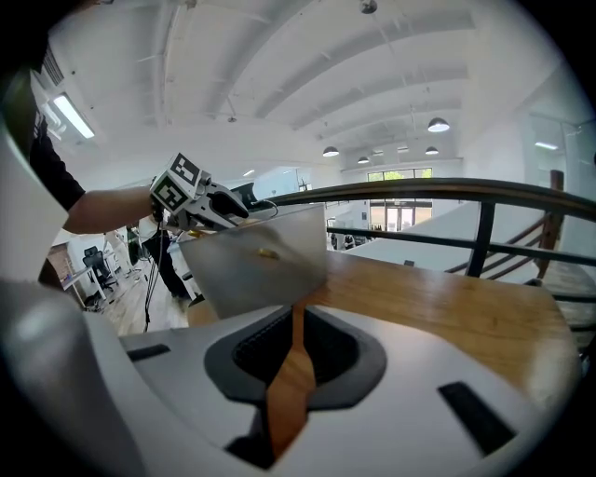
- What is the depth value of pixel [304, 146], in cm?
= 502
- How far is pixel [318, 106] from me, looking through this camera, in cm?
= 340
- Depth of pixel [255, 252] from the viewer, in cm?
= 28
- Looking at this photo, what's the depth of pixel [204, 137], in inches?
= 122
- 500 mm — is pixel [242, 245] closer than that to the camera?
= yes
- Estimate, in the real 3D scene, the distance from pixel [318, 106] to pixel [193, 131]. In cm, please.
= 378
